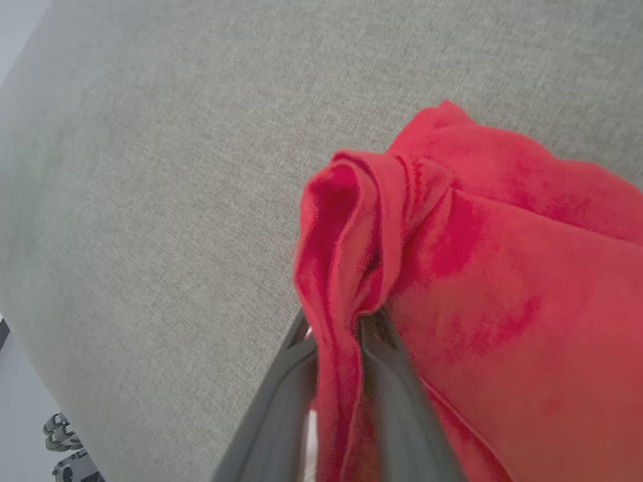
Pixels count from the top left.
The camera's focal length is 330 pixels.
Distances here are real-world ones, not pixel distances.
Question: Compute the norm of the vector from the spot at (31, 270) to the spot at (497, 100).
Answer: Roughly 320 mm

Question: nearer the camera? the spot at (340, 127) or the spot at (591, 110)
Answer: The spot at (591, 110)

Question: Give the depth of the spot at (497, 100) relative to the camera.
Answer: Roughly 125 mm

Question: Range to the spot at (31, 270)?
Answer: Roughly 248 mm

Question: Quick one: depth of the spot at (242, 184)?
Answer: Roughly 167 mm

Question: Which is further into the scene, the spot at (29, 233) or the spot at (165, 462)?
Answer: The spot at (29, 233)

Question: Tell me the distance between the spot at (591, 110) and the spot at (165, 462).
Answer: Roughly 243 mm

